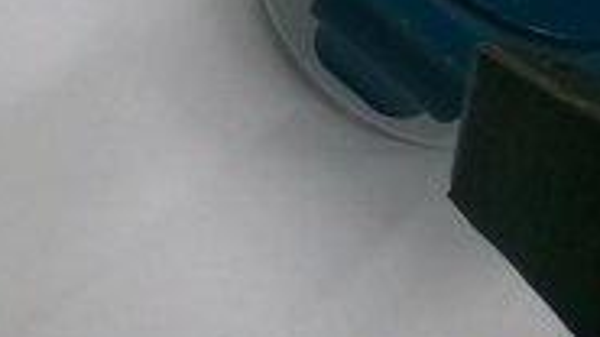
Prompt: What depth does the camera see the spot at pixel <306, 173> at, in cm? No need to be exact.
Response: Approx. 24 centimeters

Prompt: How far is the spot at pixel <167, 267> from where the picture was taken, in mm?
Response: Approx. 203 millimeters

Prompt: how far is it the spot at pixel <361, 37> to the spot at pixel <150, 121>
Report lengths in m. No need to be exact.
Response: Approx. 0.07 meters

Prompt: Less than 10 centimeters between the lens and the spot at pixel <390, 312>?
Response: Nope

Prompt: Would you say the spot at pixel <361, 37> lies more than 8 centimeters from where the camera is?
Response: Yep

